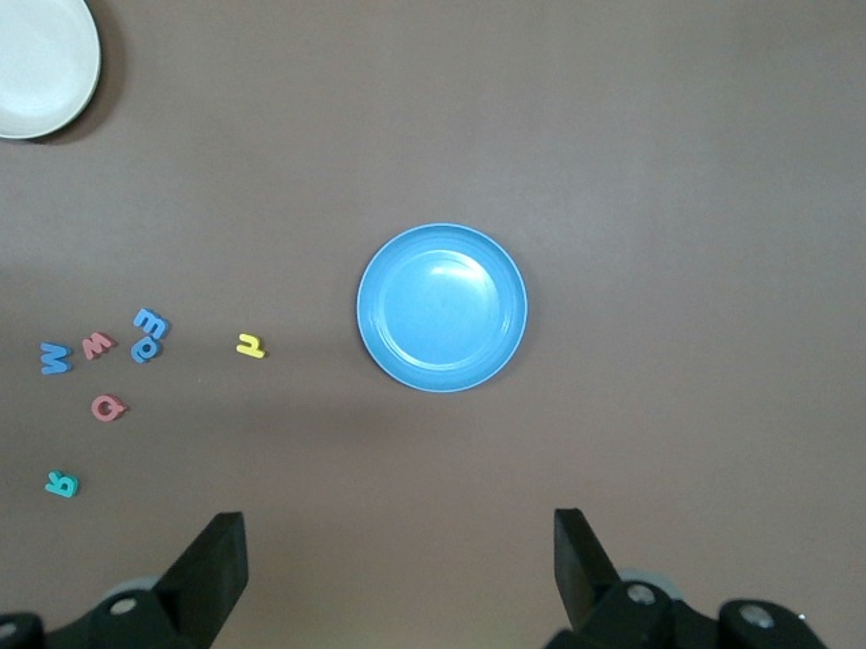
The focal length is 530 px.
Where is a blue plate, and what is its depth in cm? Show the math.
Location: (443, 291)
Opposite edges: (357, 307), (527, 307)
Span in the image = 527 - 357 = 170 px
Actual span ≈ 19.8 cm
Depth = focal length × actual span / span in the image = 530 × 19.8 / 170 = 61.7 cm
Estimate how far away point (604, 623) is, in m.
0.095
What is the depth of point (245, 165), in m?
0.619
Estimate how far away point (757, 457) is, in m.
0.652
